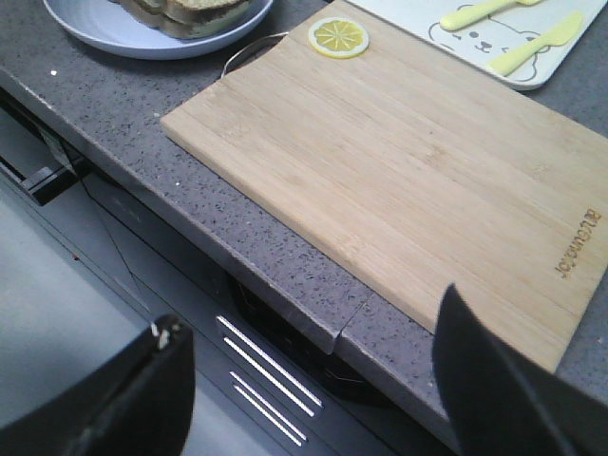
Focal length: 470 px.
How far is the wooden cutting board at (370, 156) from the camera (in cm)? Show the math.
True span ~ 32.5 cm
Edges: (224, 78), (600, 278)
Apparent span = sqrt((600 - 224)**2 + (278 - 78)**2) = 426 px
Distance = focal length * true span / apparent span = 470 * 32.5 / 426 = 35.9 cm
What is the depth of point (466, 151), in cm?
37.7
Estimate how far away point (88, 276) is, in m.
1.195
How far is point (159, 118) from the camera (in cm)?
39.8
